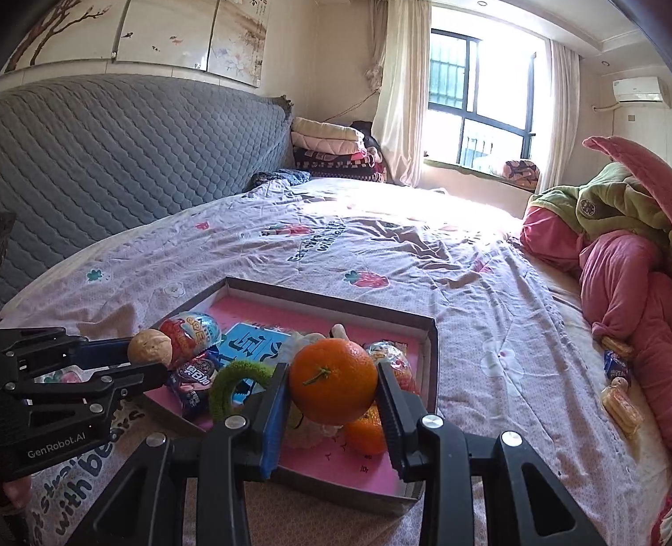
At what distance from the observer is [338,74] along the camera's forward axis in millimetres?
2250

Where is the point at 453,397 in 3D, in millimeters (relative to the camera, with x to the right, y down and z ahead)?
(119, 122, 233)

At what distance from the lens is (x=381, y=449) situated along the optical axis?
0.535 ft

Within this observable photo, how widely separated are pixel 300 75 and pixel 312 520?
9.223 ft

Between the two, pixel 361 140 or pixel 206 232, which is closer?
pixel 206 232

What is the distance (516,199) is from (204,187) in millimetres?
2797

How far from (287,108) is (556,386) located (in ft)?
6.623

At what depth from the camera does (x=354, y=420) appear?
9.9 centimetres

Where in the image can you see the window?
(479, 110)

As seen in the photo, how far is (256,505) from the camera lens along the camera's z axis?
0.129 meters

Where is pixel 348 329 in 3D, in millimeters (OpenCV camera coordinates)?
(15, 69, 326)

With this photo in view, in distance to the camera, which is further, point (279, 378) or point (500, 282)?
point (500, 282)

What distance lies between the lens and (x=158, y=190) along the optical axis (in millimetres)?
766

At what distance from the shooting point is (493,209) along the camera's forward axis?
1254 millimetres

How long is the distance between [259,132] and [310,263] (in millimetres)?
1210

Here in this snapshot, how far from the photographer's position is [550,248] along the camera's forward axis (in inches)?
25.06

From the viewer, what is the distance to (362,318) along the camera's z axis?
1.094 ft

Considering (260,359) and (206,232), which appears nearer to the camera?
(260,359)
